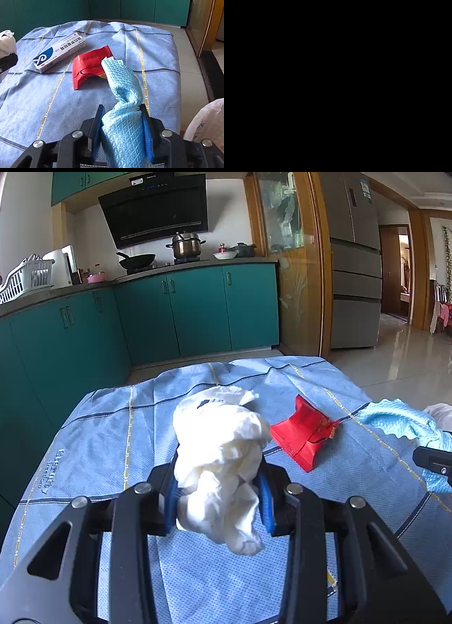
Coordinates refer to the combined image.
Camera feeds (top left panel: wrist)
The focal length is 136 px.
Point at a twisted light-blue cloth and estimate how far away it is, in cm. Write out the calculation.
Pixel: (125, 107)
Edges: (101, 124), (148, 116)
Apparent span = √((148 − 101)² + (124 − 116)²) = 48 px
True span ≈ 3.5 cm
Depth = focal length × true span / apparent span = 136 × 3.5 / 48 = 9.9 cm
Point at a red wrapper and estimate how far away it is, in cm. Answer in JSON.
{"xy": [89, 68], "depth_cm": 22.6}
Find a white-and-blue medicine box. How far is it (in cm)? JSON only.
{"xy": [59, 53], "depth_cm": 27.7}
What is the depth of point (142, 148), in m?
0.084
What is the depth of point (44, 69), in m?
0.252
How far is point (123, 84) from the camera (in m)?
0.116
